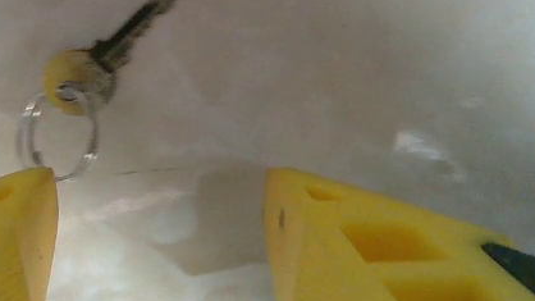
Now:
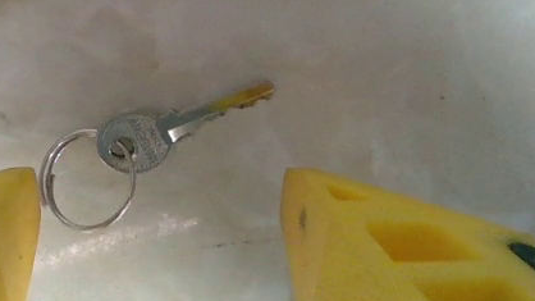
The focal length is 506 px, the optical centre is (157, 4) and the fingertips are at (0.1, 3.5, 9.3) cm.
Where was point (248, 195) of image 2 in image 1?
[155, 123]
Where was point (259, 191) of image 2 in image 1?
[165, 120]
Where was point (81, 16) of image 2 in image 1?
out of view
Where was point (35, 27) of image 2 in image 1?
out of view
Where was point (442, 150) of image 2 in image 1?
[343, 80]
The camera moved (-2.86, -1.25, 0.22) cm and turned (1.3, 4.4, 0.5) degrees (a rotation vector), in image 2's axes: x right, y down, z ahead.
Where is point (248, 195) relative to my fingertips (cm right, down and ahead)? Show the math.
Same point in image 1: (155, 123)
Lens distortion: small
Without the rotation = (155, 123) rotated by (-1.3, -4.4, -0.5) degrees = (117, 136)
Disparity in x = 117 - 248 = -131 px
Pixels from centre = 117 - 157 = -40 px
Depth = (focal length × move right - pixels from centre × move ahead) / disparity = (506 × (-2.86) - (-40) × 0.22) / (-131) = (-1447.16 - (-8.8)) / (-131) = -1438.36 / (-131) = 11.0 cm
Right of the camera = (x - centre x) × depth / focal length = (248 - 157) × 11.0 / 506 = 2.0 cm
Down from the camera = (y - centre y) × depth / focal length = (195 - 4) × 11.0 / 506 = 4.2 cm
From the fingertips = (right, down, depth) - fingertips = (2.0, 4.2, 11.0) - (0.1, 3.5, 9.3) = (1.9, 0.7, 1.7) cm
Between the fingers? maybe
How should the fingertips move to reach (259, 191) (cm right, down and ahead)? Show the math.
Same point in image 1: (165, 120)
Lens distortion: small
Without the rotation = (165, 120) rotated by (-1.3, -4.4, -0.5) degrees = (127, 132)
Disparity in x = 127 - 259 = -132 px
Pixels from centre = 127 - 157 = -30 px
Depth = (focal length × move right - pixels from centre × move ahead) / disparity = (506 × (-2.86) - (-30) × 0.22) / (-132) = (-1447.16 - (-6.6)) / (-132) = -1440.56 / (-132) = 10.9 cm
Right of the camera = (x - centre x) × depth / focal length = (259 - 157) × 10.9 / 506 = 2.2 cm
Down from the camera = (y - centre y) × depth / focal length = (191 - 4) × 10.9 / 506 = 4.0 cm
From the fingertips = (right, down, depth) - fingertips = (2.2, 4.0, 10.9) - (0.1, 3.5, 9.3) = (2.1, 0.5, 1.6) cm
Between the fingers? maybe
